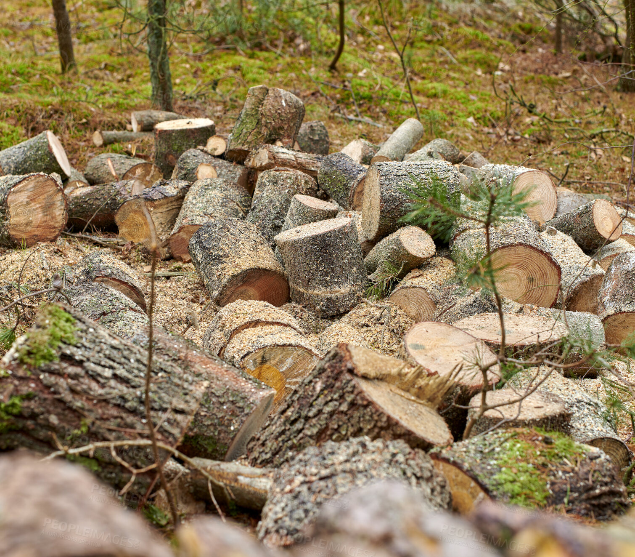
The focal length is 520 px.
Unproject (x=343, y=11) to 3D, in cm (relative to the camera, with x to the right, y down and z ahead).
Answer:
(41, -420, 819)

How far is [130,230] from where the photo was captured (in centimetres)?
494

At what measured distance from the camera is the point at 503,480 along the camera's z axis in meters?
1.82

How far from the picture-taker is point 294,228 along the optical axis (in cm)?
388

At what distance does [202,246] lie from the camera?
12.8 ft

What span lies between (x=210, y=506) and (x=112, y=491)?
459mm

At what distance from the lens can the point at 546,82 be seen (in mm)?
9578

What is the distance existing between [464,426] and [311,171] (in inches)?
126

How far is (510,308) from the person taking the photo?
3209mm

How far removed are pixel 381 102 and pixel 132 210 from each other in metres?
4.84

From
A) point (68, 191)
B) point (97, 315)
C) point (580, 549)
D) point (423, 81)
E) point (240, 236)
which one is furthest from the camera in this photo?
point (423, 81)

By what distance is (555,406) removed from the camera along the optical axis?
2250 mm

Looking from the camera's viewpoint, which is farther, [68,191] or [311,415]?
[68,191]

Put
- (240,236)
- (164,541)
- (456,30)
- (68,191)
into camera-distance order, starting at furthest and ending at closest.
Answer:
(456,30) → (68,191) → (240,236) → (164,541)

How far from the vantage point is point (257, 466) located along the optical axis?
212cm

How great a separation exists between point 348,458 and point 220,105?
278 inches

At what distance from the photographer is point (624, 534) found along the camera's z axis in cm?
105

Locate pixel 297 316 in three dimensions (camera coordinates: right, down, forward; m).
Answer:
(-0.14, 0.27, 3.68)

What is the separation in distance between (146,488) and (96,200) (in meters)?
3.70

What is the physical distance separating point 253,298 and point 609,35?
7830mm

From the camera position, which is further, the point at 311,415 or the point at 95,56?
the point at 95,56

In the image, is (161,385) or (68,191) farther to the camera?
(68,191)

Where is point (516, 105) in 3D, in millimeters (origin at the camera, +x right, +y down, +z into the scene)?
(3284, -2864, 8586)
